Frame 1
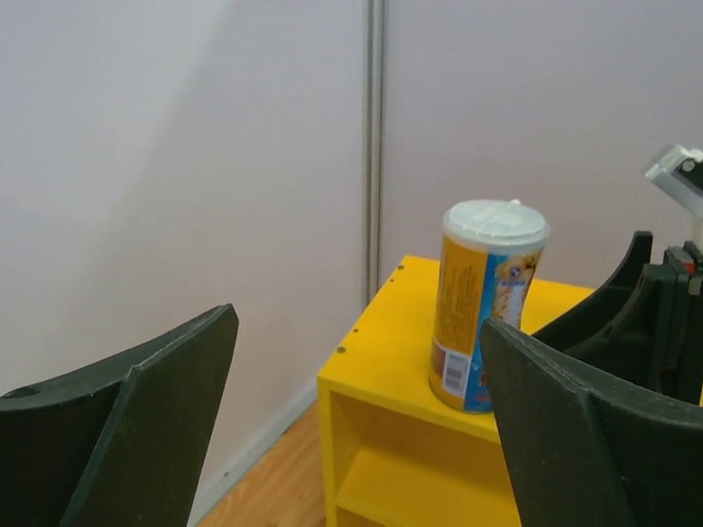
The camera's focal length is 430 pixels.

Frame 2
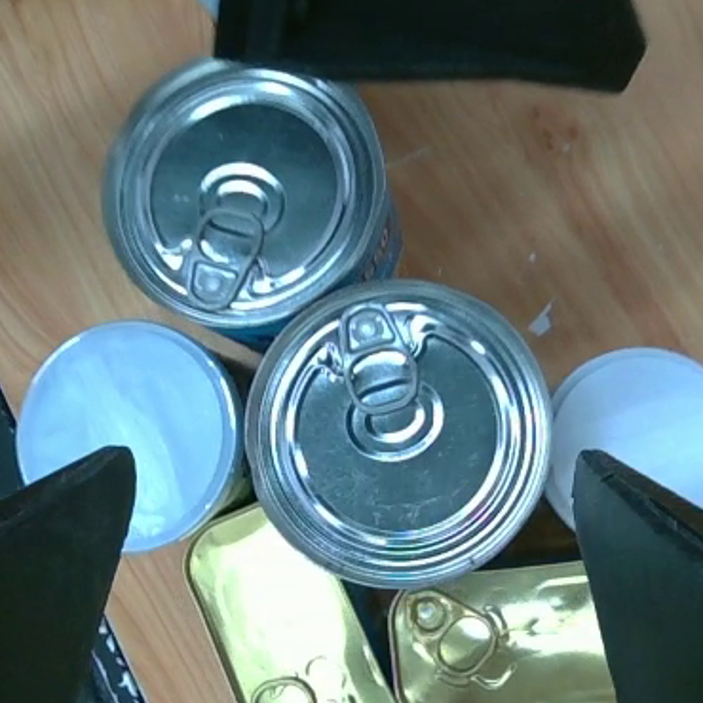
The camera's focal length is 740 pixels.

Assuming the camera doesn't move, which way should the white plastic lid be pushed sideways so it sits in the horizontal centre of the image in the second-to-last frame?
left
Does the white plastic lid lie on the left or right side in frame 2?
left
